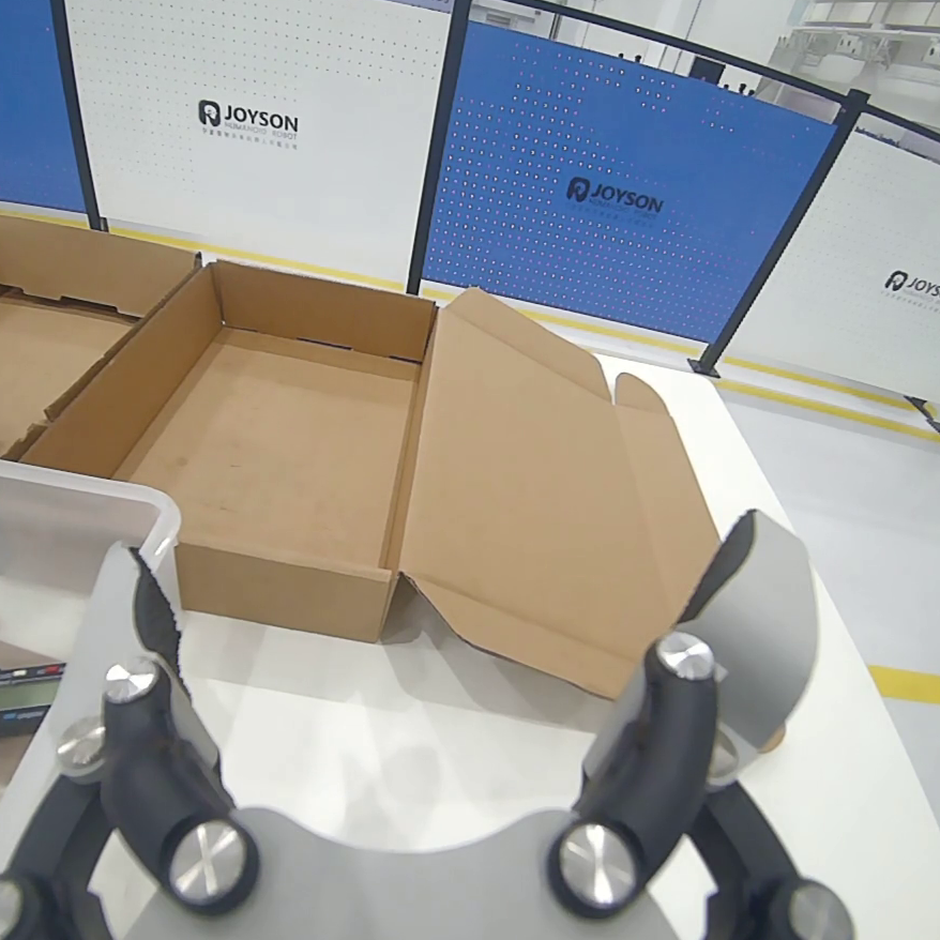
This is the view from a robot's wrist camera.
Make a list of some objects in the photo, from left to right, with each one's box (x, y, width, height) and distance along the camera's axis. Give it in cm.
1. open cardboard box: [22, 262, 696, 434]; 41.1 cm
2. blue partition panel: [424, 22, 408, 320]; 200.6 cm

